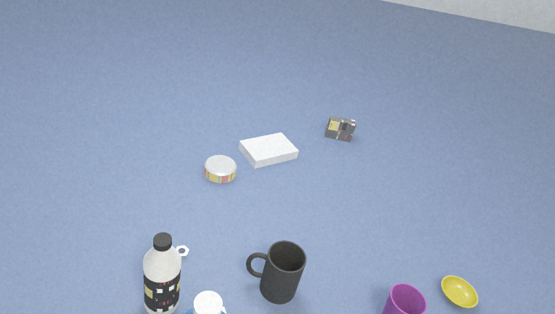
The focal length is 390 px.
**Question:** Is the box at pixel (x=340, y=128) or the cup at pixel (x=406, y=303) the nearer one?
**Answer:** The cup is in front.

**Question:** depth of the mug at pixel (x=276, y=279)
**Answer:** Around 73.5 centimeters.

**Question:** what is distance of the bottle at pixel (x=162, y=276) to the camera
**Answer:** About 64.2 centimeters from the camera.

